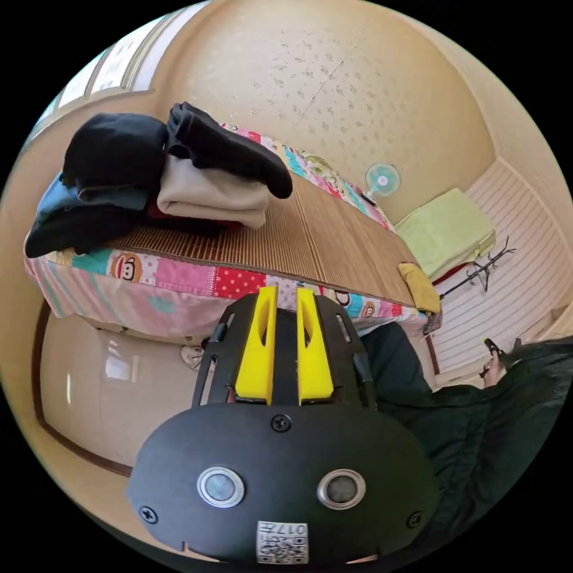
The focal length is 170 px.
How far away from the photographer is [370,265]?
2.457 feet

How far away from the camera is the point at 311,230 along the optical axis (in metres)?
0.626

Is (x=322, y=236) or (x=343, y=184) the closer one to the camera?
(x=322, y=236)

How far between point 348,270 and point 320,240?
0.510 ft

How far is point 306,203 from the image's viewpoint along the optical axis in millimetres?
753

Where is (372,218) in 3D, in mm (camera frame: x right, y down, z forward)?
(719, -647, 1283)

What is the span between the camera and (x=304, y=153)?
1.307m

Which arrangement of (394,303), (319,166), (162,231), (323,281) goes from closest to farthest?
(162,231), (323,281), (394,303), (319,166)

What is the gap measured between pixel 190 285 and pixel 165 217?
0.562 feet

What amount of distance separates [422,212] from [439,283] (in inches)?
44.55

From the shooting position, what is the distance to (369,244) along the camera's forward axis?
899 millimetres

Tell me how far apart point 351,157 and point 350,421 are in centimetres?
216.1

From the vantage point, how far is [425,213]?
6.167 feet

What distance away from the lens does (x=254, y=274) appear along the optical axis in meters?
0.380

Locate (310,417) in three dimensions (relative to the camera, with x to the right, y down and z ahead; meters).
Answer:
(0.007, 0.042, 0.048)

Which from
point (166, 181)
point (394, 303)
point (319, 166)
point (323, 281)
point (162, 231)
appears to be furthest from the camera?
point (319, 166)

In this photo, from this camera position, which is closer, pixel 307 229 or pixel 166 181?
pixel 166 181

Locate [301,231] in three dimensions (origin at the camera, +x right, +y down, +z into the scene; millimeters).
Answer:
(43, -217, 580)

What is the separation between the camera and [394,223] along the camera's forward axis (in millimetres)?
2277

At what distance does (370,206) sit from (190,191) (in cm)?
181.3

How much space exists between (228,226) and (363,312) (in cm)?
51.7

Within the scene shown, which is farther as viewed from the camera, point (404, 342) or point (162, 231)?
point (404, 342)

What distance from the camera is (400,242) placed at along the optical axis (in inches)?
53.49
